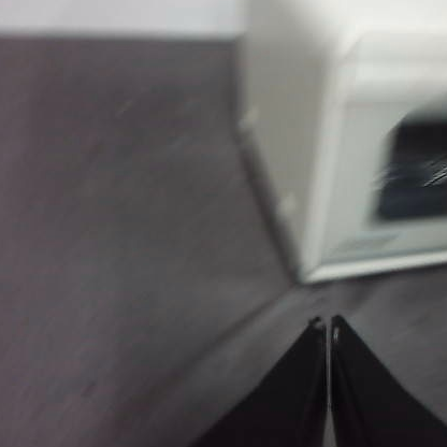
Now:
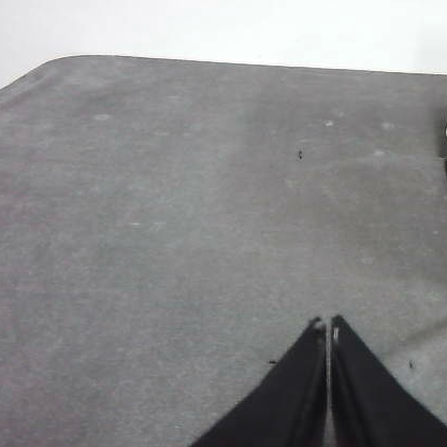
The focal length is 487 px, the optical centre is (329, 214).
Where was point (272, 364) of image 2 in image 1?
[93, 387]
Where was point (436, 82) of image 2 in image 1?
[235, 52]
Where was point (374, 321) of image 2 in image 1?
[187, 325]
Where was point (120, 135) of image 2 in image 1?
out of view
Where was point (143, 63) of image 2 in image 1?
out of view
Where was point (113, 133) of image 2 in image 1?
out of view
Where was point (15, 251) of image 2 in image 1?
out of view
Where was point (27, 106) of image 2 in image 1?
out of view
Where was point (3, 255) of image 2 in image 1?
out of view
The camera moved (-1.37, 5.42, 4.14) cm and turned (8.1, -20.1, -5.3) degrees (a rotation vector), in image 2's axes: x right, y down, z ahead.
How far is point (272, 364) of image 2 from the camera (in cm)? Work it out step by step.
In image 1: (93, 387)
Lens distortion: small
With the camera's turn undone = (93, 387) rotated by (-8.1, 20.1, 5.3) degrees = (256, 432)
Parallax in y = 432 - 364 = 68 px
Pixels from centre = 432 - 214 = 218 px
Depth = (focal length * move down - pixels from centre * move ahead) / parallax = (487 * 5.42 - 218 * 4.14) / 68 = (2639.54 - 902.52) / 68 = 1737.02 / 68 = 25.5 cm
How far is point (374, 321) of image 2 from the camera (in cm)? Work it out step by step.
In image 1: (187, 325)
Lens distortion: small
With the camera's turn undone = (187, 325) rotated by (-8.1, 20.1, 5.3) degrees = (347, 388)
Parallax in y = 388 - 321 = 67 px
Pixels from centre = 388 - 214 = 174 px
Depth = (focal length * move down - pixels from centre * move ahead) / parallax = (487 * 5.42 - 174 * 4.14) / 67 = (2639.54 - 720.36) / 67 = 1919.18 / 67 = 28.6 cm
